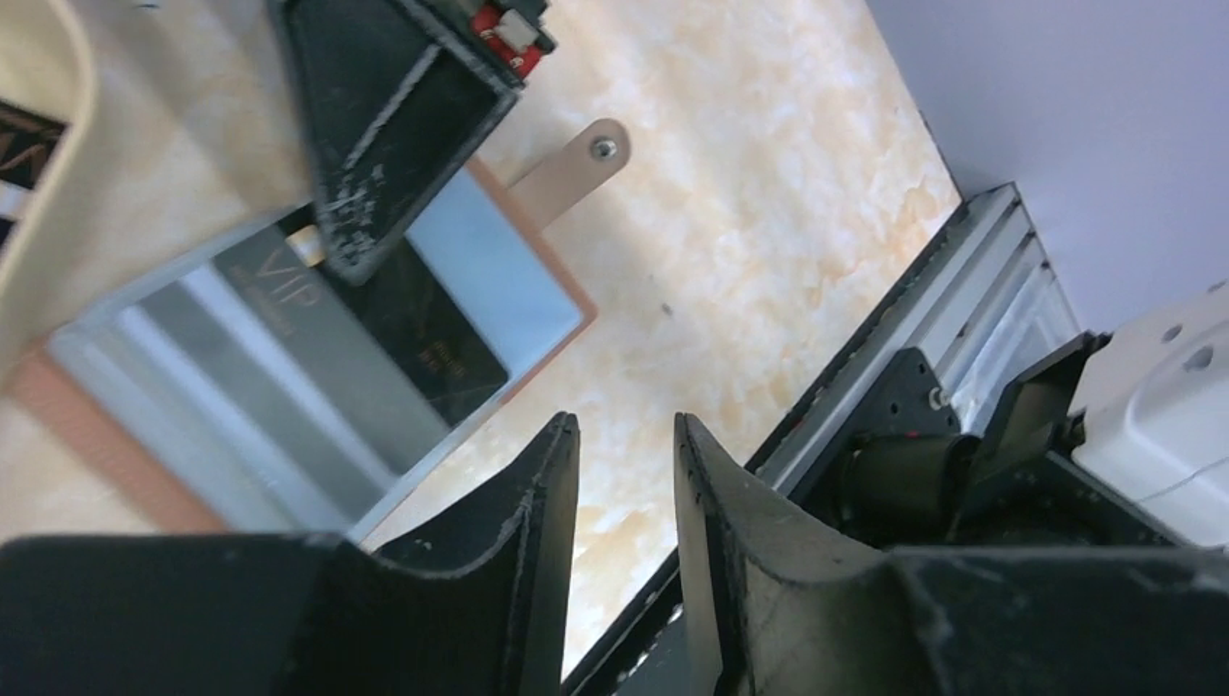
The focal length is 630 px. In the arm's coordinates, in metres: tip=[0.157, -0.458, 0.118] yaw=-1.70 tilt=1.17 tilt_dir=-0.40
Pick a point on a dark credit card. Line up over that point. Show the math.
Dark credit card: pixel (434, 340)
Spot straight below the gripper: (477, 451)
Error right in the picture ≈ -0.024 m
Error up in the picture ≈ 0.036 m
Picture right, in the arm's axes = (cos(yaw), sin(yaw)) = (cos(-1.70), sin(-1.70)) = (-0.129, -0.992)
Picture up, in the arm's axes = (-sin(yaw), cos(yaw)) = (0.992, -0.129)
Move = error right * picture right + error up * picture up = -0.024 * (-0.129, -0.992) + 0.036 * (0.992, -0.129) = (0.039, 0.019) m
New position = tip + move = (0.157, -0.458) + (0.039, 0.019) = (0.196, -0.439) m
Length of the move = sqrt(0.039^2 + 0.019^2) = 0.043 m
Lined up to begin with (within 0.02 m)? 0.043 >= 0.02, so no
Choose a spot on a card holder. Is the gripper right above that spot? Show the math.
Card holder: pixel (502, 270)
Spot straight below the gripper: (477, 451)
Error right in the picture ≈ 0.001 m
Error up in the picture ≈ 0.068 m
Picture right, in the arm's axes = (cos(yaw), sin(yaw)) = (cos(-1.70), sin(-1.70)) = (-0.129, -0.992)
Picture up, in the arm's axes = (-sin(yaw), cos(yaw)) = (0.992, -0.129)
Move = error right * picture right + error up * picture up = 0.001 * (-0.129, -0.992) + 0.068 * (0.992, -0.129) = (0.067, -0.010) m
New position = tip + move = (0.157, -0.458) + (0.067, -0.010) = (0.224, -0.468) m
Length of the move = sqrt(0.067^2 + (-0.010)^2) = 0.068 m
Lined up (within 0.02 m)? 0.068 >= 0.02, so no
